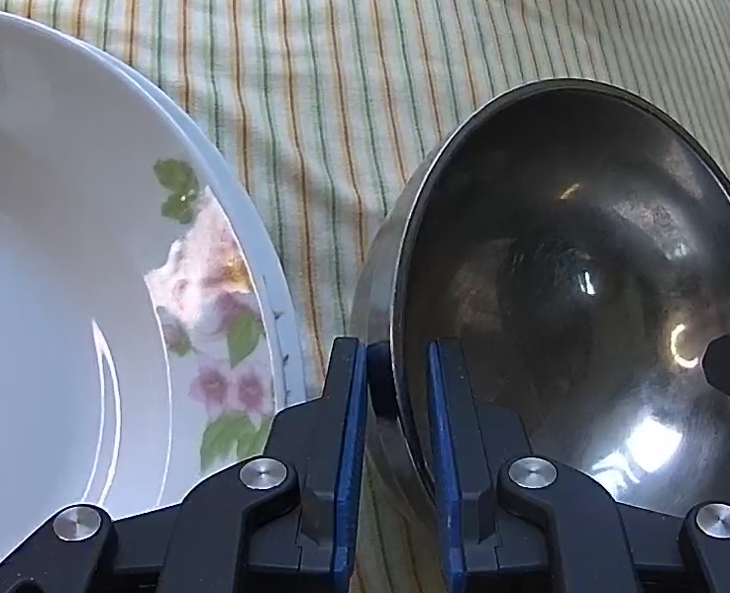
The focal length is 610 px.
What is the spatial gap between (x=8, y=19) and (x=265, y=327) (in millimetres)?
97

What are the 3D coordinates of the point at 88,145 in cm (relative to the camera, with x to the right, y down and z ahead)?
(-6.6, -3.4, 13.1)

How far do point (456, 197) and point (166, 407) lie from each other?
9.0 cm

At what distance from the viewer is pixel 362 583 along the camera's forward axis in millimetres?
178

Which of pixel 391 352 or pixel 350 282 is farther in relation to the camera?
pixel 350 282

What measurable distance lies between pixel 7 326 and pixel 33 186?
3.6 centimetres

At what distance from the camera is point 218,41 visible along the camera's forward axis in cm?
19.4

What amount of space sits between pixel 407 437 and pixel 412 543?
86mm

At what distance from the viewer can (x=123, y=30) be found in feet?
0.588

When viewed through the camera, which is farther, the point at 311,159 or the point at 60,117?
the point at 311,159

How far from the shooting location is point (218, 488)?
3.14 inches

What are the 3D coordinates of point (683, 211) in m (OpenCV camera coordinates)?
(0.104, -0.025, 0.178)

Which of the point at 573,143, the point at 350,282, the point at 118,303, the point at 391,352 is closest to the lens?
the point at 391,352

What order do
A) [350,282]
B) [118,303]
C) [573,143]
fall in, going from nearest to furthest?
1. [118,303]
2. [573,143]
3. [350,282]

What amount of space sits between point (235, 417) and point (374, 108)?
129mm

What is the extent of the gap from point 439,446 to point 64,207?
104 mm

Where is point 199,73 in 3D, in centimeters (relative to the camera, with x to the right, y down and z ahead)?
(-5.6, -7.2, 18.7)

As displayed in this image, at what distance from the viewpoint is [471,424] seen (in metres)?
0.094

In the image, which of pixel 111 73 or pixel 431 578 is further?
pixel 431 578

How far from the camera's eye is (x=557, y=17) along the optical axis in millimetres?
257

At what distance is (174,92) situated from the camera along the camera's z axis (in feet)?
0.595

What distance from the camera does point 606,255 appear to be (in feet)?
0.595

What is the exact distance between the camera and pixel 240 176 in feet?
0.613
